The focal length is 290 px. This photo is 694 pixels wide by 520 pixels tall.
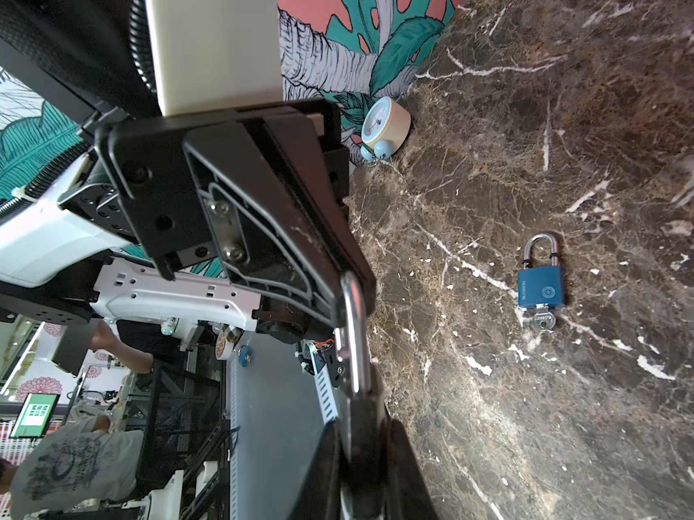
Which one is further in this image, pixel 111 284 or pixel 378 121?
pixel 378 121

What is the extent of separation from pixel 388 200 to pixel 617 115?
1.011 feet

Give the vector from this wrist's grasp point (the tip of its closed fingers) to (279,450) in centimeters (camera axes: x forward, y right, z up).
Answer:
(44.9, -12.7, -28.1)

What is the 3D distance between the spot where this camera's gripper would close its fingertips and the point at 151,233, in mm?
110

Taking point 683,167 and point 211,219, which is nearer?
point 211,219

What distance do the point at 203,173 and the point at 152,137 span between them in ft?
0.06

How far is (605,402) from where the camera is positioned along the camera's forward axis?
0.21m

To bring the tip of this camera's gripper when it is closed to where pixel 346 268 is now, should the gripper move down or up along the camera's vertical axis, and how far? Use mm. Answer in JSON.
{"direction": "up", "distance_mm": 51}

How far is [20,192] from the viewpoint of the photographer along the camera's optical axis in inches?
10.32

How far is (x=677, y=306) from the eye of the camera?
20.0cm

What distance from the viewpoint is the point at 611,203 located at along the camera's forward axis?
25.2cm

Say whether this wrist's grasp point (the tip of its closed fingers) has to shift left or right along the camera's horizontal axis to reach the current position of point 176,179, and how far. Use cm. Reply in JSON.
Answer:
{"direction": "left", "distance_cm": 6.8}

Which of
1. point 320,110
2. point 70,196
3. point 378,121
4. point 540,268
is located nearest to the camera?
point 320,110

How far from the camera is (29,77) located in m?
0.15

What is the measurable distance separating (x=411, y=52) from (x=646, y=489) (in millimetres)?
687

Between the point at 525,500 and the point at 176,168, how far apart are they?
0.33 m

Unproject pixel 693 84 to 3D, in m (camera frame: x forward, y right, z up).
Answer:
(0.233, 0.287, 0.136)

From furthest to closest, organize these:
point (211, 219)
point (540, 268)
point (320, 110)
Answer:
point (540, 268) > point (320, 110) > point (211, 219)

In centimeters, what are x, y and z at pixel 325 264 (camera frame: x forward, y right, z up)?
(8.6, -0.6, -0.1)

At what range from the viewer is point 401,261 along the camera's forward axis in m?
0.45

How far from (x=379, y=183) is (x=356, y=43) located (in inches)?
10.02

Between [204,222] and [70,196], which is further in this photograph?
[70,196]

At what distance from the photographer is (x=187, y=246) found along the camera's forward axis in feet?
0.45

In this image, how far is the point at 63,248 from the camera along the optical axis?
0.27 m

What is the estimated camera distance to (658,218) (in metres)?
0.22

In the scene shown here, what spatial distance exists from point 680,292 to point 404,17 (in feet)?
1.96

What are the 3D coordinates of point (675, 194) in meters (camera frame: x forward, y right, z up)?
(0.220, 0.260, 0.049)
